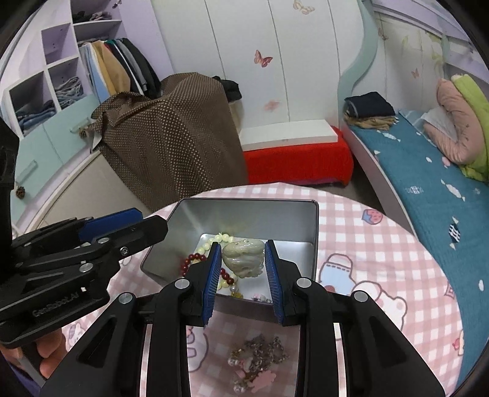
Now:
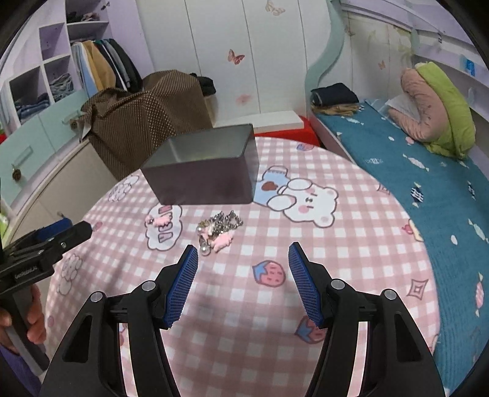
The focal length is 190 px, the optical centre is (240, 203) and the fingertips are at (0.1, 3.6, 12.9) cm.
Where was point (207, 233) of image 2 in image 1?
[244, 369]
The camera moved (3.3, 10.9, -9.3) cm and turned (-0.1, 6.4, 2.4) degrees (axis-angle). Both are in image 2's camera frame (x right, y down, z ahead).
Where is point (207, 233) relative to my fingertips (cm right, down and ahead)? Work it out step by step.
Match in image 1: (244, 369)
Lens distortion: too large to triangulate
Estimated depth ≈ 21.2 cm
Right of the camera = (x − centre x) × depth / focal length = (207 − 240) × 21.2 / 190 = -3.7 cm
Down from the camera = (y − centre y) × depth / focal length = (233 − 203) × 21.2 / 190 = 3.3 cm
From the fingertips = (right, down, depth) − fingertips = (-3.7, 3.3, 21.2) − (0.1, 3.6, 12.9) = (-3.8, -0.3, 8.3) cm
Would closing now pinch that exact spot? no
